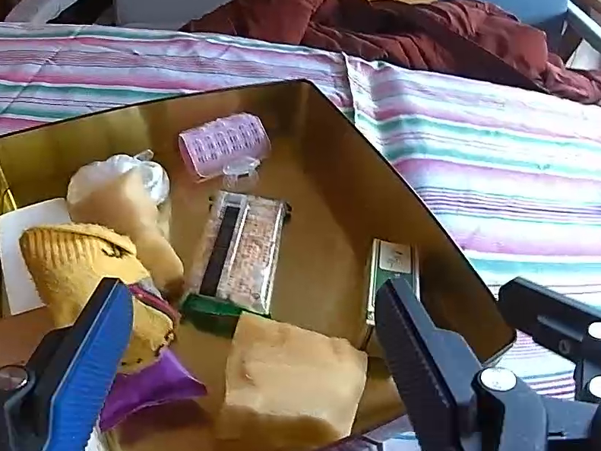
(1) Does the pink hair roller at (x=221, y=147) have a width below 0.06 m? Answer yes or no.
Solution: Yes.
(2) Which is it in the photo: is the pink hair roller at (x=221, y=147) to the left or to the right of the gold tin box at (x=384, y=177)?
Solution: Left.
(3) Pick the yellow cloth at (x=81, y=260) as your reference: is the gold tin box at (x=384, y=177) to the left or to the right in the frame?
Solution: Right.
(4) From the camera's view, compared with the yellow cloth at (x=81, y=260), is the tan sponge block at (x=293, y=381) right or left?
Solution: Right.
